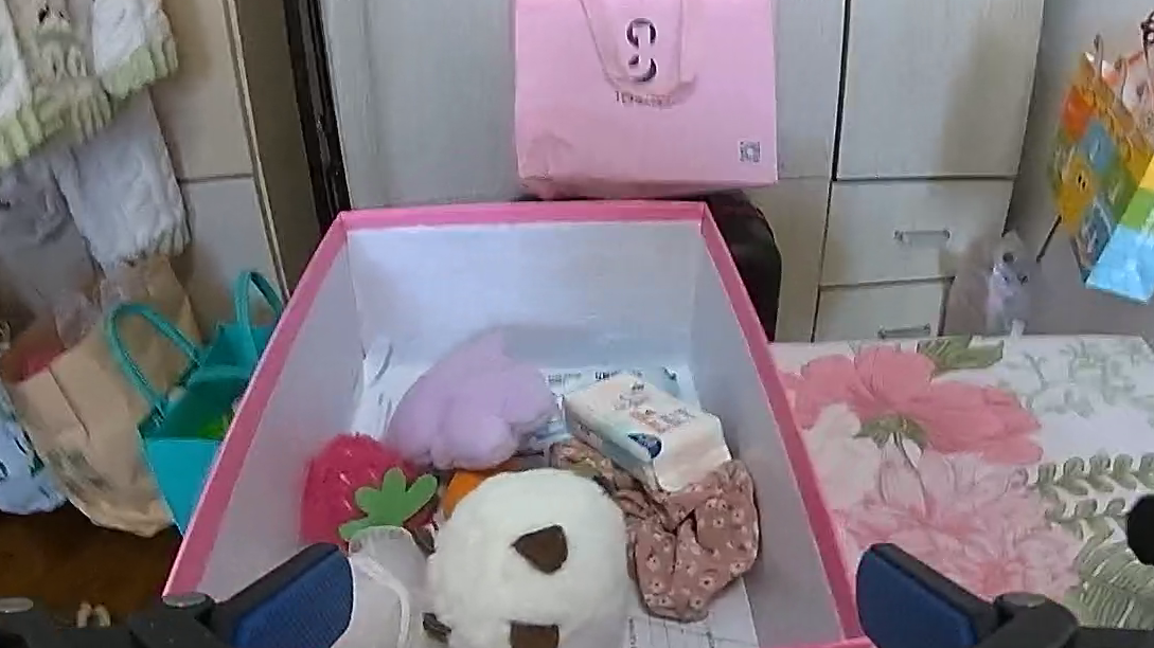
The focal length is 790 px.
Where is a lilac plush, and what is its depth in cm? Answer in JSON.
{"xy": [472, 408], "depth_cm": 34.2}
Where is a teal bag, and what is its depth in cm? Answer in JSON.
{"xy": [183, 432], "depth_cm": 95.8}
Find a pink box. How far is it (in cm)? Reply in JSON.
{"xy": [625, 284], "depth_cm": 44.6}
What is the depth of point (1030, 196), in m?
1.138
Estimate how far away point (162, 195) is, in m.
1.066
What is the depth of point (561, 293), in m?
0.449
